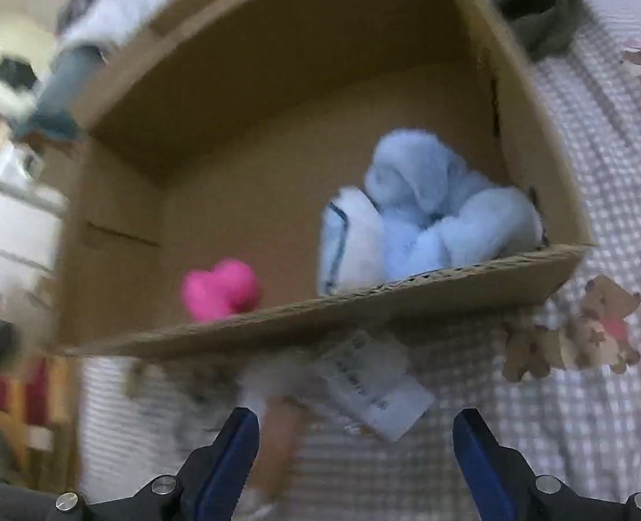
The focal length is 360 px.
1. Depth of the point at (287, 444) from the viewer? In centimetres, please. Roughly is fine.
Roughly 17 centimetres.
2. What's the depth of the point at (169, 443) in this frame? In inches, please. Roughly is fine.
8 inches, roughly.
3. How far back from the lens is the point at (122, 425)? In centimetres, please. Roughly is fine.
Roughly 27 centimetres.
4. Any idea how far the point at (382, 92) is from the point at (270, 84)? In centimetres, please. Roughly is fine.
Estimated: 8 centimetres.
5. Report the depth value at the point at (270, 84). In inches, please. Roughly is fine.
The camera is 9 inches from the point at (270, 84).
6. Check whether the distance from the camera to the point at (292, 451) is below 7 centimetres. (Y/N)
N
